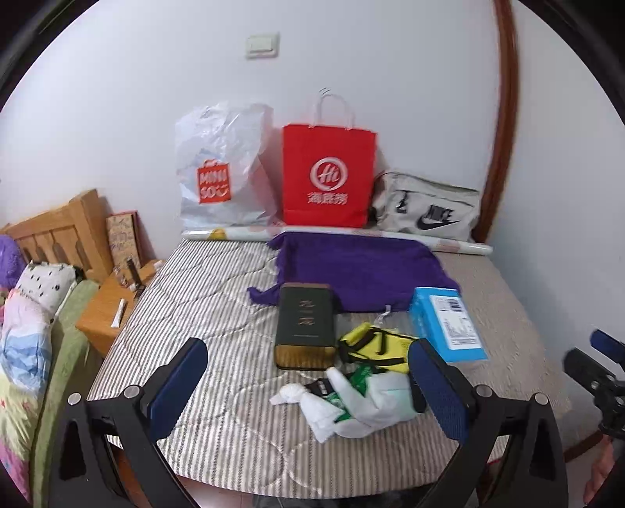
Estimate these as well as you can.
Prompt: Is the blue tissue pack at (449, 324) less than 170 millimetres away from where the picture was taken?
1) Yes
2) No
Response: 2

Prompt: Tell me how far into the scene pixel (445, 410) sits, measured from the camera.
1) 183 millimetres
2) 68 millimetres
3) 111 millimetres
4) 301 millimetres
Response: 2

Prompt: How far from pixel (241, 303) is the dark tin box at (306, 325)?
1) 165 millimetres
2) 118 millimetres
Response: 1

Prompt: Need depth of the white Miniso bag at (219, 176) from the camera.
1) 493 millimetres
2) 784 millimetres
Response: 1

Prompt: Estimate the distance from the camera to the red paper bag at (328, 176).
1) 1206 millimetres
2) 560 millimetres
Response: 2

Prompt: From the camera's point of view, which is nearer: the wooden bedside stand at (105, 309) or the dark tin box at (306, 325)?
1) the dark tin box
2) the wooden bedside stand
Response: 1

